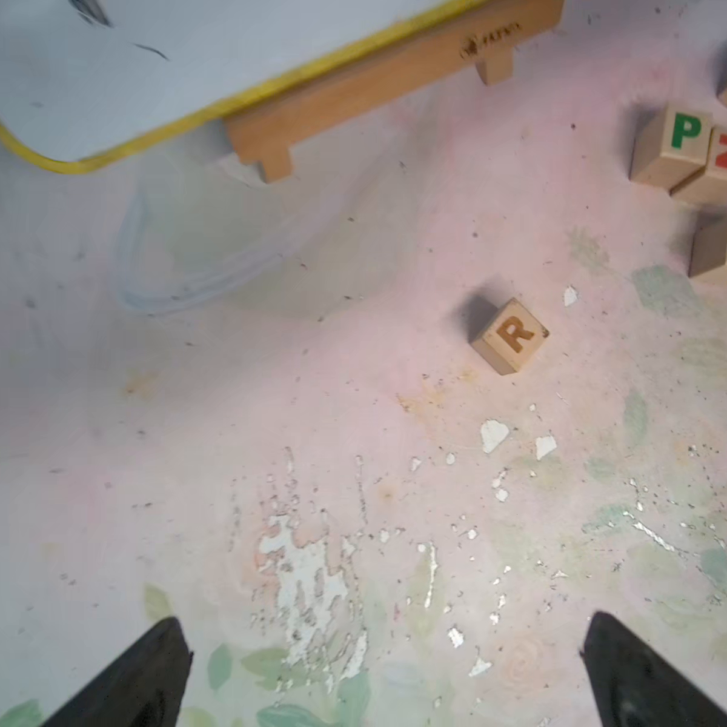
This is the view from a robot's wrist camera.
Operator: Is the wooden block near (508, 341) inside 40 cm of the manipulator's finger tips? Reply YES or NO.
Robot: YES
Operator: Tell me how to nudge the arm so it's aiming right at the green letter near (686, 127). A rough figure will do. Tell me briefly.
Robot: Roughly 18 cm right and 11 cm up.
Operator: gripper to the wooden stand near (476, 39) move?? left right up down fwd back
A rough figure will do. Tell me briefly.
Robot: 5 cm right, 14 cm up and 20 cm forward in the hand's frame.
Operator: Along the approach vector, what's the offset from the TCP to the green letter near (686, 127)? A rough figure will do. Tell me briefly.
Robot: About 21 cm, forward only.
